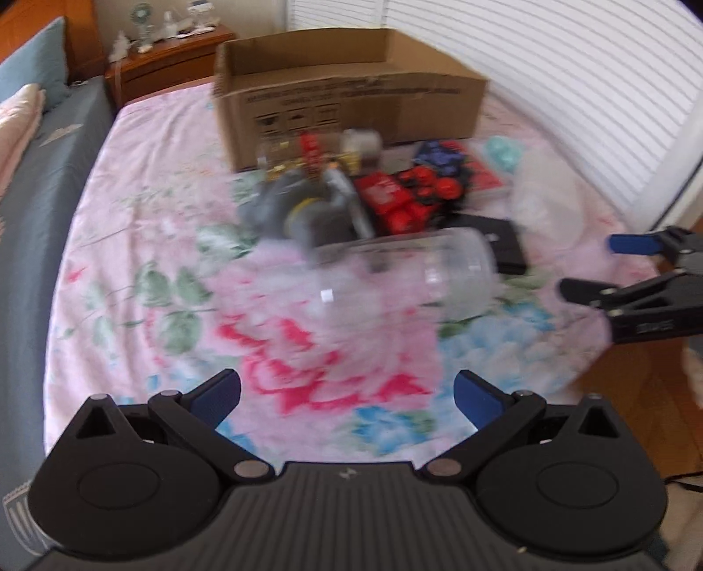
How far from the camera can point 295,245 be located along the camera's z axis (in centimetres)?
22.0

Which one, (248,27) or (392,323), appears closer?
(392,323)

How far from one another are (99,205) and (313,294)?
232 millimetres

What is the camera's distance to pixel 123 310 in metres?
0.184

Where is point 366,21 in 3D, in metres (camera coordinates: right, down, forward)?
(0.057, -0.810, 0.717)

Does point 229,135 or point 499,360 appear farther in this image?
point 229,135

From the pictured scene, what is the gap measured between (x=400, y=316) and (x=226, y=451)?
144 millimetres

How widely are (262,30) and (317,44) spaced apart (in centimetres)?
121.5

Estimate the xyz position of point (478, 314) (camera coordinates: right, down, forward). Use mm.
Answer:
(84, 13, 197)

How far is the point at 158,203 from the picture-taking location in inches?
9.37

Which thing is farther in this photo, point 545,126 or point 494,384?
point 545,126

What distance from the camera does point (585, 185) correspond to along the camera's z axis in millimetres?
301

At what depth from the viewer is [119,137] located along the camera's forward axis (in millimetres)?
301

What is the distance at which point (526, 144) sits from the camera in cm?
32.5

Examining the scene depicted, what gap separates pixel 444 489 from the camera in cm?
5.2

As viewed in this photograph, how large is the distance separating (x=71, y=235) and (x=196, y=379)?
20.7 cm

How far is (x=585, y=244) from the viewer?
0.241 meters

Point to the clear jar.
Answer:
(404, 276)
